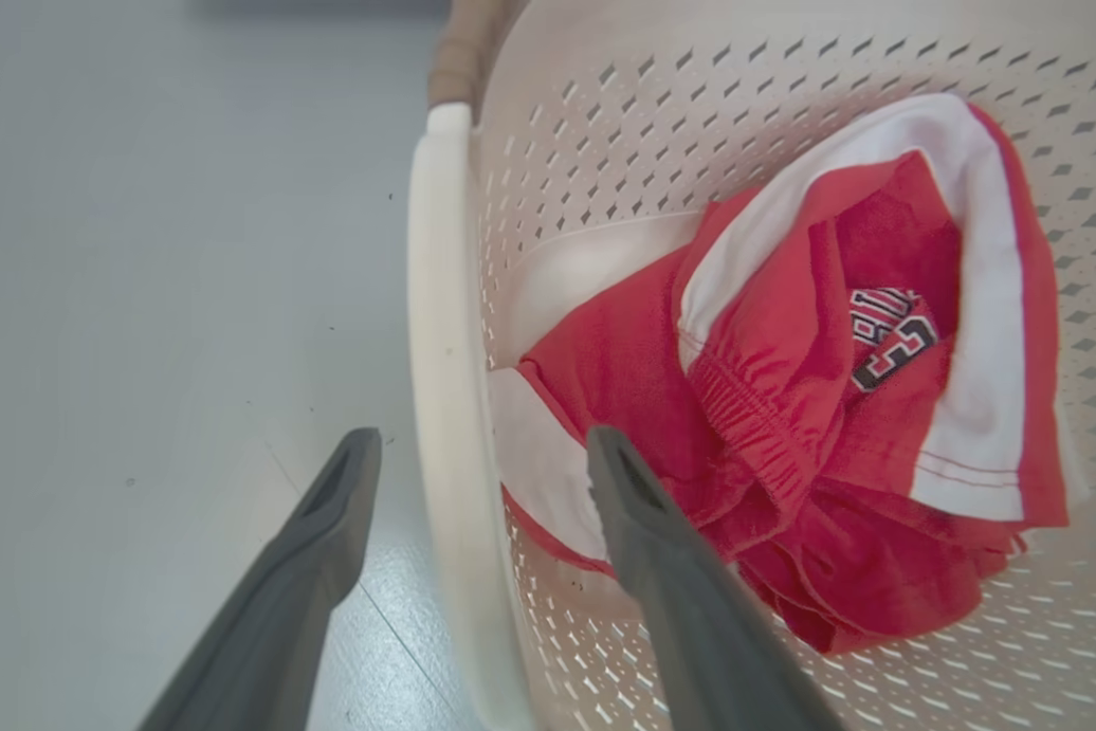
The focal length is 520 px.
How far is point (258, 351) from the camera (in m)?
0.26
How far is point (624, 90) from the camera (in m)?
0.16
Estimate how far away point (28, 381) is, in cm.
25.4
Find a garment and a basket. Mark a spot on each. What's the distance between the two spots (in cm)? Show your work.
Garment: at (817, 361), depth ≈ 16.4 cm
Basket: at (638, 109), depth ≈ 17.2 cm
Offset across the image ≈ 10.1 cm
Depth offset = 17.2 − 16.4 = 0.8 cm
Total distance = √(offset across the image² + depth offset²) = √(10.1² + 0.8²) = 10.1 cm
